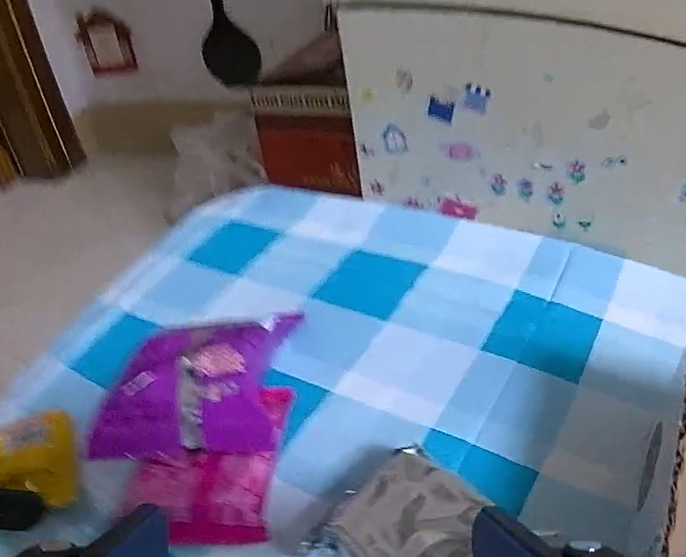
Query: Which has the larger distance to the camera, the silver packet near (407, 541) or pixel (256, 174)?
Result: Pixel (256, 174), it's more distant.
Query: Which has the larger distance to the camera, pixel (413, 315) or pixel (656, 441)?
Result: Pixel (413, 315), it's more distant.
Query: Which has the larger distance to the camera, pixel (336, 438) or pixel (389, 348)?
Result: Pixel (389, 348), it's more distant.
